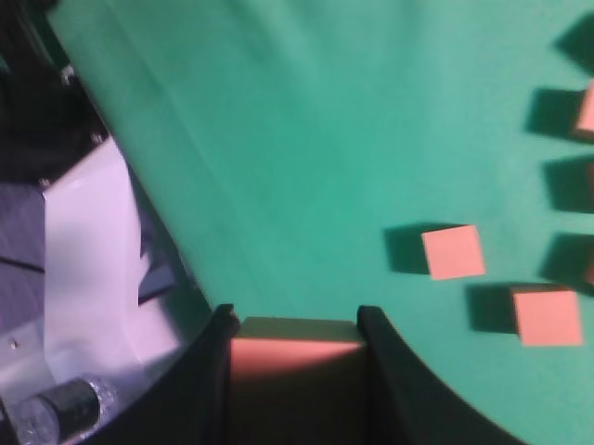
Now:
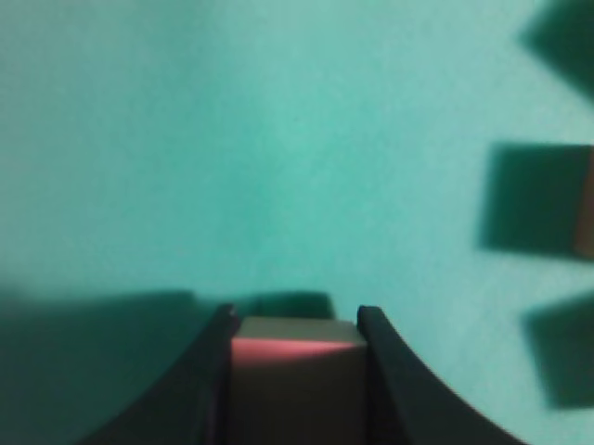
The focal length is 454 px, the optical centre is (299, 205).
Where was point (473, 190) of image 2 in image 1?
[517, 105]
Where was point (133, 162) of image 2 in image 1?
[371, 84]
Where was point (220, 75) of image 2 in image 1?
[413, 51]
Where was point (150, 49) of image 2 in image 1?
[387, 40]
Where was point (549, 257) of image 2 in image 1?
[550, 137]
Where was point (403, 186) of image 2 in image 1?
[485, 101]
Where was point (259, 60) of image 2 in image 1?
[430, 46]
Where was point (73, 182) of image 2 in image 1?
[347, 90]
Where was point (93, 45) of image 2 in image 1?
[365, 38]
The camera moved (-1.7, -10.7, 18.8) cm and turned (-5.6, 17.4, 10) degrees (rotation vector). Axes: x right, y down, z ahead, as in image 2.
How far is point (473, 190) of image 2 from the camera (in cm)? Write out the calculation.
In image 1: (517, 105)
Lens distortion: small
With the camera's turn undone = (517, 105) rotated by (5.6, -17.4, -10) degrees = (347, 45)
Disparity in y = 45 - 190 = -145 px
Pixels from centre = 45 - 205 = -160 px
Depth = (focal length * move down - pixels from centre * move ahead) / disparity = (454 * (-10.7) - (-160) * 18.8) / (-145) = (-4857.8 - (-3008)) / (-145) = -1849.8 / (-145) = 12.8 cm
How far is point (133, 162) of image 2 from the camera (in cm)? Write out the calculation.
In image 1: (371, 84)
Lens distortion: small
With the camera's turn undone = (371, 84) rotated by (5.6, -17.4, -10) degrees = (206, 35)
Disparity in y = 35 - 162 = -127 px
Pixels from centre = 35 - 205 = -170 px
Depth = (focal length * move down - pixels from centre * move ahead) / disparity = (454 * (-10.7) - (-170) * 18.8) / (-127) = (-4857.8 - (-3196)) / (-127) = -1661.8 / (-127) = 13.1 cm
